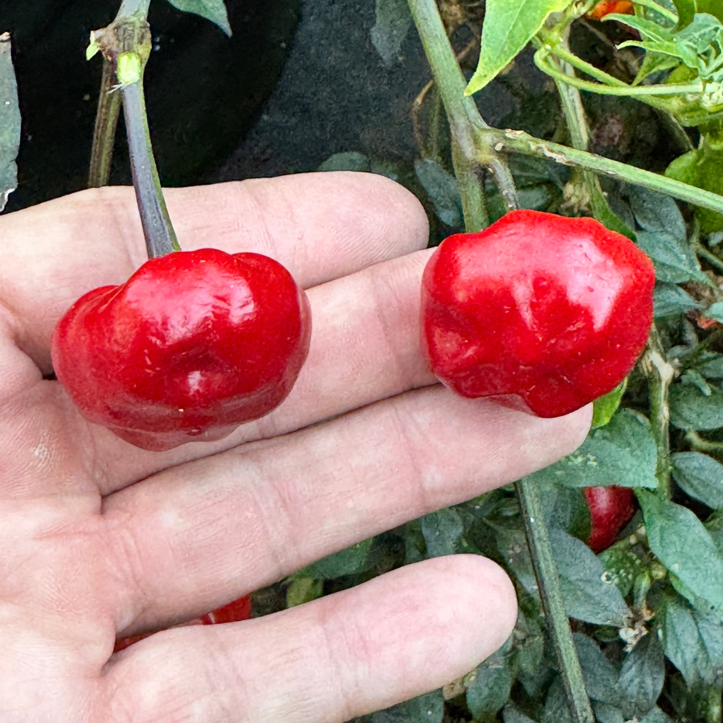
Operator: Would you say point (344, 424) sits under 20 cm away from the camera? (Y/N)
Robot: N.
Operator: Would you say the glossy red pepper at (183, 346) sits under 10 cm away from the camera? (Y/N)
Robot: N.
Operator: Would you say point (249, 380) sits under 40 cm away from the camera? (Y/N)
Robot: Y.
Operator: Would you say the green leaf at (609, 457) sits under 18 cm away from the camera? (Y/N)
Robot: N.
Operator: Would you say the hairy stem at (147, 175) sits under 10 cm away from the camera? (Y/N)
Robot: N.
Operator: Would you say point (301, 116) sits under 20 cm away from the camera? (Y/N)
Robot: N.
